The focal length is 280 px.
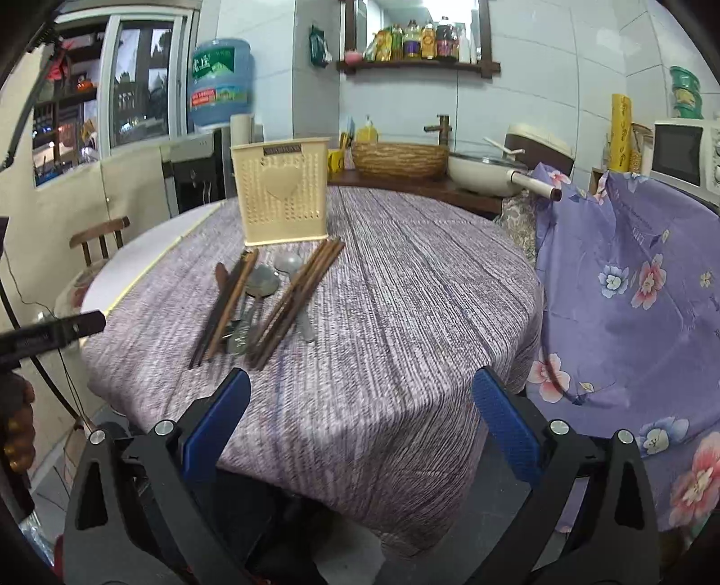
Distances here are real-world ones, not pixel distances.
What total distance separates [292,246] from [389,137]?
1.073 metres

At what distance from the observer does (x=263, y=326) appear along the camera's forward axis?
0.746 ft

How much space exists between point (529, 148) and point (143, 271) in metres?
1.163

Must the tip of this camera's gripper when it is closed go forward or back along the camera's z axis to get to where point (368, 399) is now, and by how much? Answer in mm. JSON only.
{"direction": "forward", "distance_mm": 44}

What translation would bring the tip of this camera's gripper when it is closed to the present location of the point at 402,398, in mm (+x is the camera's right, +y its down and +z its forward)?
(27, 36, 44)

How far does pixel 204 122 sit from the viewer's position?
0.832m

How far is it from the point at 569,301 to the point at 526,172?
16.91 inches

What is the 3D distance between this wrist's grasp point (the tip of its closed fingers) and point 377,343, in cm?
9.4

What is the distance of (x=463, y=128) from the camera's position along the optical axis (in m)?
1.049

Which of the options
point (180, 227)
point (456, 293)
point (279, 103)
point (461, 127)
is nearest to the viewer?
point (456, 293)

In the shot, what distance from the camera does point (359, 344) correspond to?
22.0 cm

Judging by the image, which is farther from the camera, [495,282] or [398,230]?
[398,230]

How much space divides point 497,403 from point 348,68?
4.851ft

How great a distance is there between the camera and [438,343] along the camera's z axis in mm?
222

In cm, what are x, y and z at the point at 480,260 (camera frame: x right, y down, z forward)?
(16.9, -4.2, 36.5)

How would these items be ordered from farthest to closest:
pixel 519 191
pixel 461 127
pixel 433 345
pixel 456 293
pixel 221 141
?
pixel 461 127 > pixel 221 141 > pixel 519 191 > pixel 456 293 > pixel 433 345

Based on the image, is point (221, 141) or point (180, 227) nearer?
point (180, 227)

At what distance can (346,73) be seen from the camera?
1.075 metres

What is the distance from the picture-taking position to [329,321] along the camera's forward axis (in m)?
0.247

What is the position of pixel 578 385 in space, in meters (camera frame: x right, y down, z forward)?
(0.584, 0.255, 0.541)

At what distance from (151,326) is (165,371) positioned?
8.0 cm

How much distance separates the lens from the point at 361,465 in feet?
0.536

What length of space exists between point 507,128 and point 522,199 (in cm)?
52.3

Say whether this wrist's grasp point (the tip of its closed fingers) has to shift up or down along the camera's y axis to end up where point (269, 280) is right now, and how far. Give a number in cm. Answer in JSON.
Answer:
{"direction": "up", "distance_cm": 4.7}

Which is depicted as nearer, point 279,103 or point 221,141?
point 221,141

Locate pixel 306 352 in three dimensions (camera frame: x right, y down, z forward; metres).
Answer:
(-0.043, 0.049, 0.212)

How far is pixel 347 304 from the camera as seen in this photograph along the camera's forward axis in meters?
0.269
